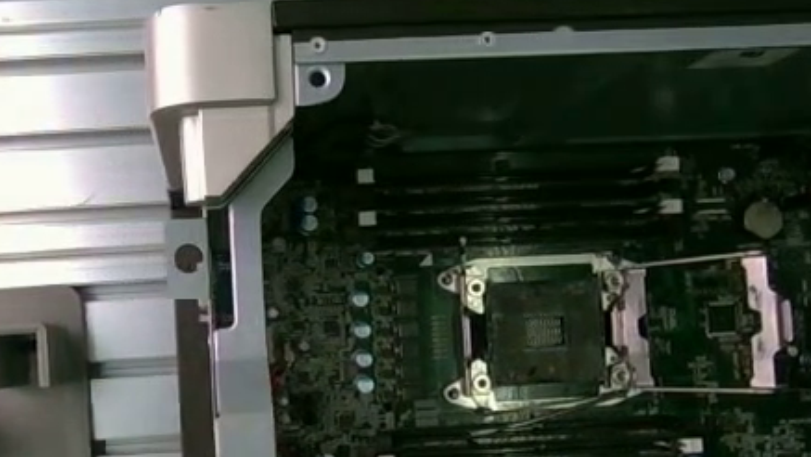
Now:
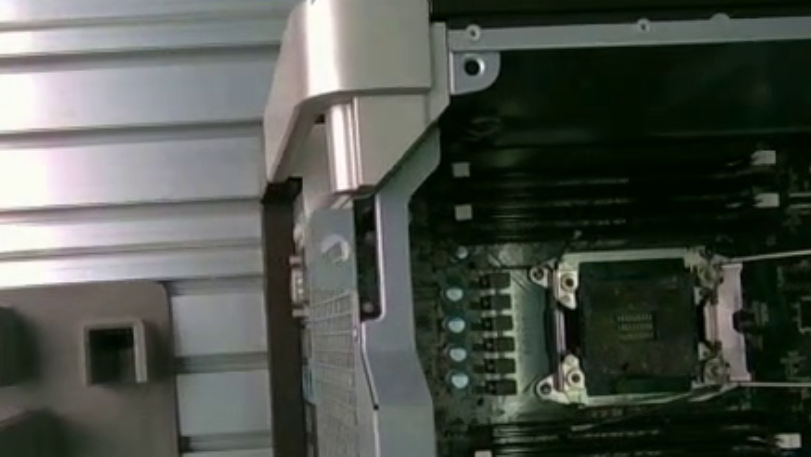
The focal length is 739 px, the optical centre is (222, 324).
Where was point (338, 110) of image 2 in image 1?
[188, 122]
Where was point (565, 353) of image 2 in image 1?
[472, 358]
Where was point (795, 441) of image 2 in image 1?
[696, 445]
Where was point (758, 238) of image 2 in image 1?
[666, 244]
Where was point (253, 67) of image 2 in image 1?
hidden
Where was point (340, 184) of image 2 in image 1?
[190, 195]
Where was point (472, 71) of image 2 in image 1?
[317, 83]
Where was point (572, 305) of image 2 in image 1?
[480, 310]
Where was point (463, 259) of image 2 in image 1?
[370, 264]
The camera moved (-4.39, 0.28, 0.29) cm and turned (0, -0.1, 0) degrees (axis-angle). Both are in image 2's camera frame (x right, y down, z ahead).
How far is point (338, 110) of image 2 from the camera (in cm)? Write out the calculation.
Match in image 1: (188, 122)
Lens distortion: small
Without the rotation = (188, 122) rotated by (0, 0.1, 0) degrees = (189, 122)
Parallax in x = 189 - 338 = -149 px
Pixels from centre = 189 - 222 = -33 px
Depth = (focal length * move right - pixels from centre * move ahead) / parallax = (739 * (-4.39) - (-33) * 0.29) / (-149) = (-3244.21 - (-9.57)) / (-149) = -3234.64 / (-149) = 21.7 cm
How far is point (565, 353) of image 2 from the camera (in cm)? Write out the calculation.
Match in image 1: (472, 358)
Lens distortion: small
Without the rotation = (472, 358) rotated by (0, 0.1, 0) degrees = (473, 358)
Parallax in x = 473 - 565 = -92 px
Pixels from centre = 473 - 222 = 251 px
Depth = (focal length * move right - pixels from centre * move ahead) / parallax = (739 * (-4.39) - 251 * 0.29) / (-92) = (-3244.21 - 72.79) / (-92) = -3317 / (-92) = 36.1 cm
